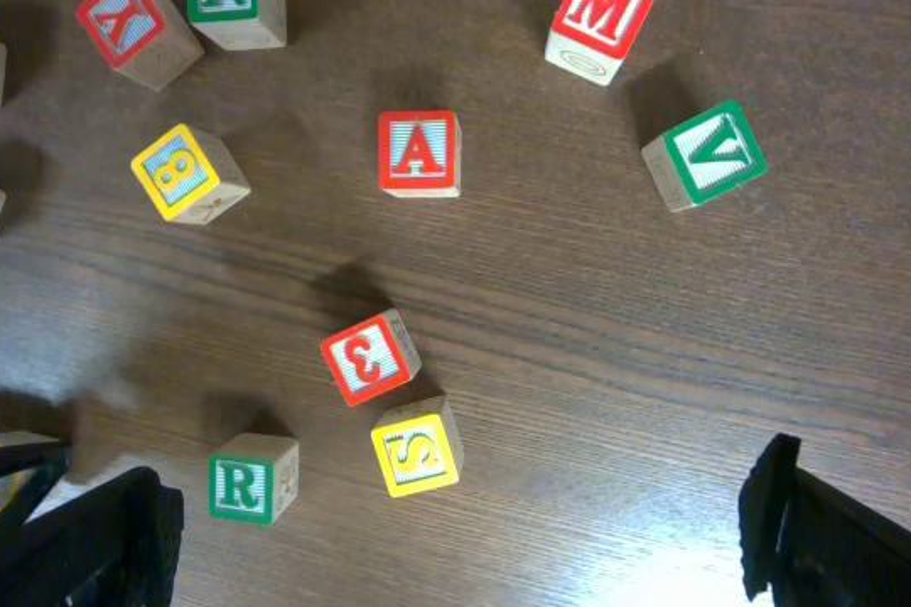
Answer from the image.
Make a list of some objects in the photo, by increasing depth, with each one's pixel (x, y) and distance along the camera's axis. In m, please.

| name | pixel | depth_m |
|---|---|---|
| green letter block | [716, 152] | 0.202 |
| red letter block | [589, 39] | 0.204 |
| red letter block | [420, 152] | 0.215 |
| red letter block | [378, 354] | 0.225 |
| red letter block | [149, 42] | 0.225 |
| green letter block | [253, 479] | 0.237 |

